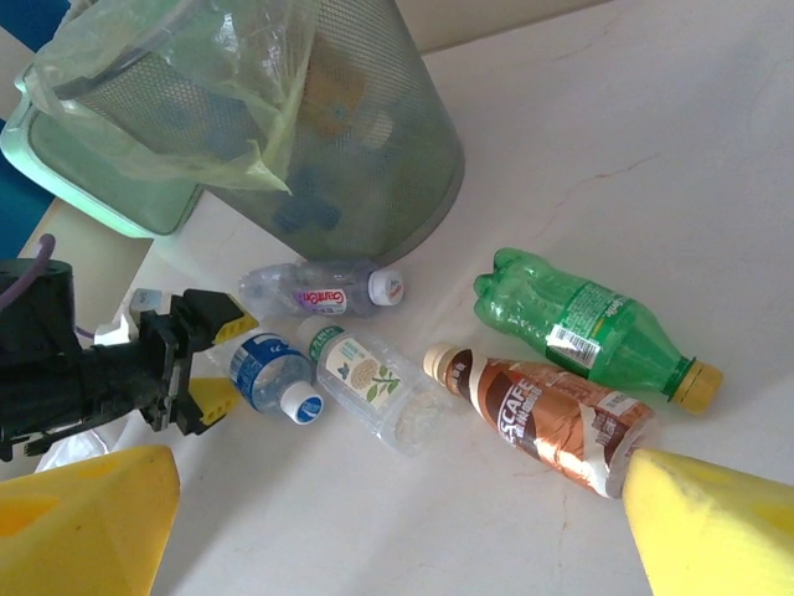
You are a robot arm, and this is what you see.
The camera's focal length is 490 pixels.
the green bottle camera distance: 29.7 centimetres
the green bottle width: 5.6 centimetres
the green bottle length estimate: 16.0 centimetres
